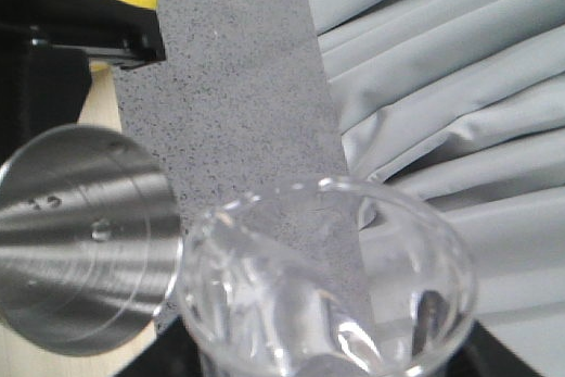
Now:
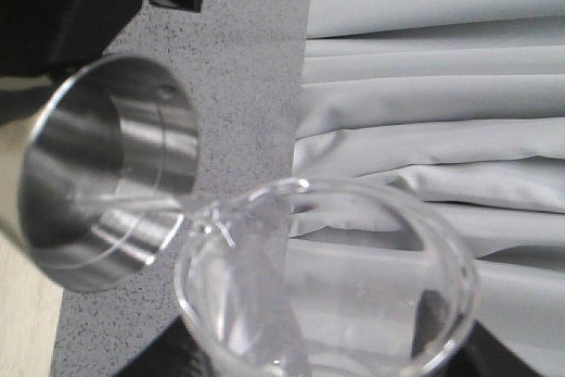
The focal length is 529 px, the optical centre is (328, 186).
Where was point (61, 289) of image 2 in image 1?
hidden
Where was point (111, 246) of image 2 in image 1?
[119, 308]
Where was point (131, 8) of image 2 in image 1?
[83, 84]
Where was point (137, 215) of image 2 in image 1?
[139, 271]
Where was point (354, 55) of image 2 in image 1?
[367, 33]
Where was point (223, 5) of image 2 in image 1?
[223, 38]
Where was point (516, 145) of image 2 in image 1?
[560, 56]
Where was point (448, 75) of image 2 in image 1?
[465, 14]
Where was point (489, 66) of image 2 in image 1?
out of view
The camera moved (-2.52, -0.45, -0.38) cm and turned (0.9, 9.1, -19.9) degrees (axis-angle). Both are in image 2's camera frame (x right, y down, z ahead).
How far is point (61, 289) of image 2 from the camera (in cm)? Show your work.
Same point in image 1: hidden, so can't triangulate
Estimated depth ≈ 26.5 cm
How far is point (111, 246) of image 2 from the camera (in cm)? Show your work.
Same point in image 1: (119, 308)
Lens distortion: small
With the camera's turn undone = (119, 308) rotated by (-0.9, -9.1, 19.9) degrees = (-19, 227)
Shift in x = -19 − 111 = -130 px
Pixels from centre = -19 − 328 = -347 px
Depth = (focal length × move right − pixels from centre × move ahead) / shift = (529 × (-2.52) − (-347) × (-0.38)) / (-130) = (-1333.08 − 131.86) / (-130) = -1464.94 / (-130) = 11.3 cm
